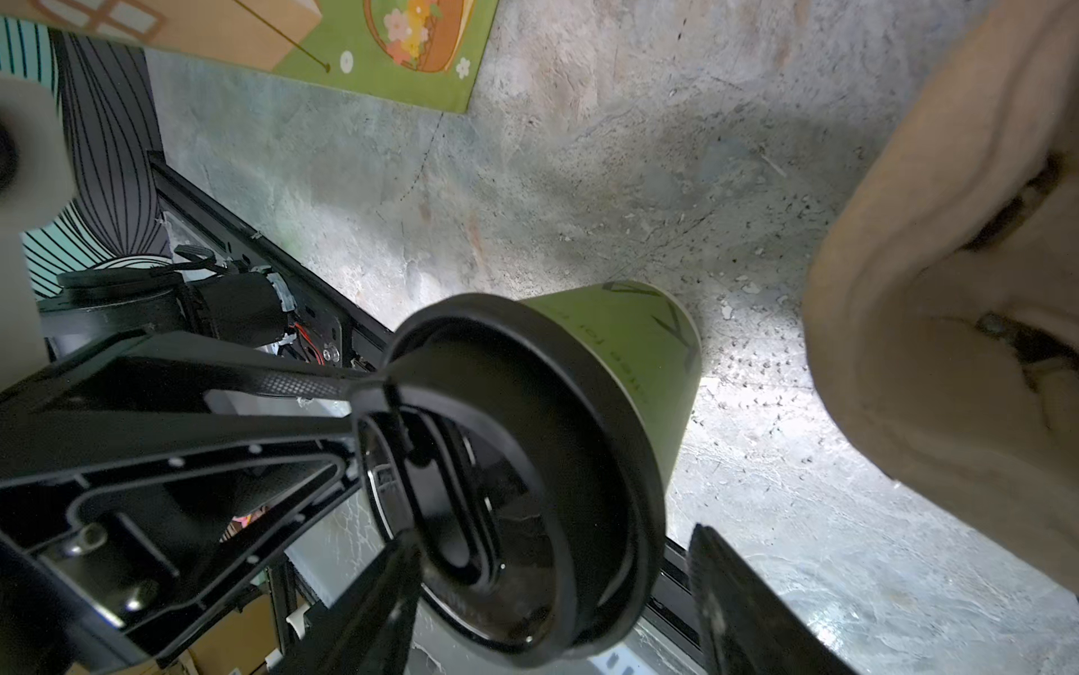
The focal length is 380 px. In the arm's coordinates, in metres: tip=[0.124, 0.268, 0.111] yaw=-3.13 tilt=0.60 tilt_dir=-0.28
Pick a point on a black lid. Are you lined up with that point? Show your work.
Black lid: at (522, 427)
Spot straight below the gripper: (550, 549)
Gap right in the image ≈ 0.002 m
Gap up in the image ≈ 0.040 m
Image right, in the arm's axes = (cos(yaw), sin(yaw)) = (cos(-3.13), sin(-3.13)) = (-1.000, -0.012)
Image up, in the arm's axes = (-sin(yaw), cos(yaw)) = (0.012, -1.000)
Move = gap right × image right + gap up × image up = 0.002 × (-1.000, -0.012) + 0.040 × (0.012, -1.000) = (-0.002, -0.040) m
Target = tip + move = (0.124, 0.268) + (-0.002, -0.040) = (0.122, 0.228) m
Length of the move = √((-0.002)² + (-0.040)²) = 0.040 m
Lined up (within 0.02 m)? 0.040 ≥ 0.02, so no
